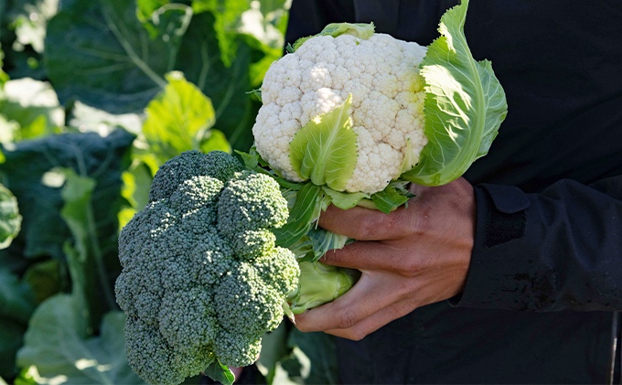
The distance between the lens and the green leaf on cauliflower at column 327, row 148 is forty-seven centimetres.
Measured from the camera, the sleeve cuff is fifty-one centimetres away.
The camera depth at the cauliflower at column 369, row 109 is forty-eight centimetres.
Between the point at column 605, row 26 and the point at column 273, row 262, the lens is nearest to the point at column 273, row 262.
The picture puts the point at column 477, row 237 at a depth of fifty-one centimetres.
